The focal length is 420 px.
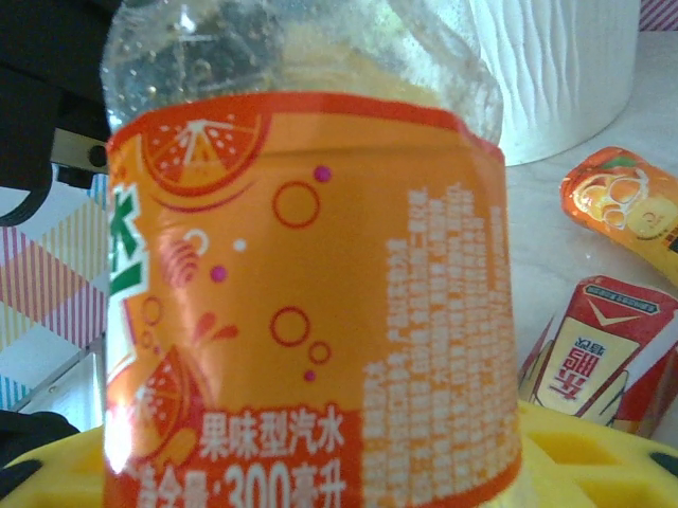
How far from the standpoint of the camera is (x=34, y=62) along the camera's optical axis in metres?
0.094

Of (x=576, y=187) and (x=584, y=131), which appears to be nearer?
(x=576, y=187)

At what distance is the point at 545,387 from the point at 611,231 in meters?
0.146

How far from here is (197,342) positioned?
51 mm

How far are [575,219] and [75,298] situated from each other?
614 mm

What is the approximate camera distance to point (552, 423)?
0.071 m

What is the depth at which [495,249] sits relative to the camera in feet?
0.212

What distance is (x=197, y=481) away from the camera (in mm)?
49

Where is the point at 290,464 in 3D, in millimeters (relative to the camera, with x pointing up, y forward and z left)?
(-25, 49, 5)

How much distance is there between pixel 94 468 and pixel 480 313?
0.061 metres

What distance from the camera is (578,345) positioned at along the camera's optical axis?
23.0cm

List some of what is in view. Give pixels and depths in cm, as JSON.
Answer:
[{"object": "orange bottle", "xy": [318, 297], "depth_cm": 5.2}, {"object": "red snack box", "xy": [604, 355], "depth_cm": 22.0}]

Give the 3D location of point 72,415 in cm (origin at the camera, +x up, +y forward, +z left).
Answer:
(-20.1, 51.9, 32.9)

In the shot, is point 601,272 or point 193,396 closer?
point 193,396

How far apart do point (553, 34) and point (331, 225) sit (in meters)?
0.386

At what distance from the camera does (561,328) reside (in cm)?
24.2

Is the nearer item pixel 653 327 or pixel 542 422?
pixel 542 422

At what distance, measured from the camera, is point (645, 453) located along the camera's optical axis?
62mm
